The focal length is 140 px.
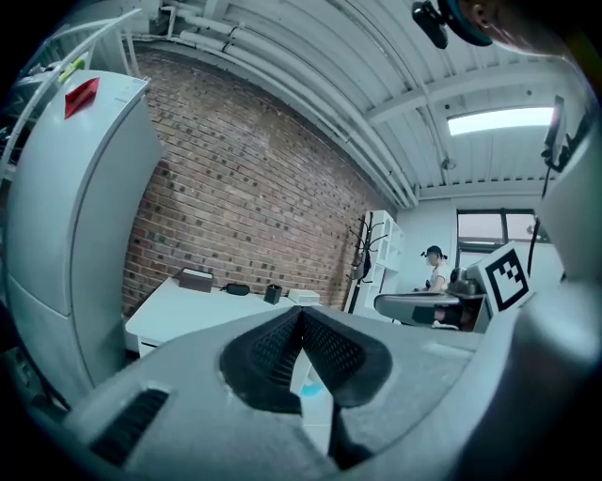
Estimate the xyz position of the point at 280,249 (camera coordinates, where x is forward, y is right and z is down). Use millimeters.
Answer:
(1181, -178, 99)

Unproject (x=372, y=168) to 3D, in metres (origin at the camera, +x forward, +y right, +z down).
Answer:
(1.785, 0.993, -0.983)

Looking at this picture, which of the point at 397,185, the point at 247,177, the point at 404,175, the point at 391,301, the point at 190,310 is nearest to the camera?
the point at 391,301

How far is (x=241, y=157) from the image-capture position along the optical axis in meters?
0.955

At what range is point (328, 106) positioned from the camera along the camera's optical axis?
3.578 feet

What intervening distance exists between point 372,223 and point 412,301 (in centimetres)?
172.3

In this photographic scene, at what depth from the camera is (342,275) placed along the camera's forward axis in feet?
5.493

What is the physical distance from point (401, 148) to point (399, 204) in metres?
1.164

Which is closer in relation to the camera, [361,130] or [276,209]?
[276,209]

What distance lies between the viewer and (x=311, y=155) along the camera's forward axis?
4.406ft

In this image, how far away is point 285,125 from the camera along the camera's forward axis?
3.782ft

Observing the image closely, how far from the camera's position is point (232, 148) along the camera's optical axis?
0.911m

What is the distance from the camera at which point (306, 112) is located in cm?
125.0

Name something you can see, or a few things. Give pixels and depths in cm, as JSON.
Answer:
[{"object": "desk", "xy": [175, 305], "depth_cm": 48.3}]

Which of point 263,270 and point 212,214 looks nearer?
point 212,214

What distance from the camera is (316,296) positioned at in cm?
121.8

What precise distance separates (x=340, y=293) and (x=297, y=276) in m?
0.712

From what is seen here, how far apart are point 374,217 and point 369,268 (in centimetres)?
69.1
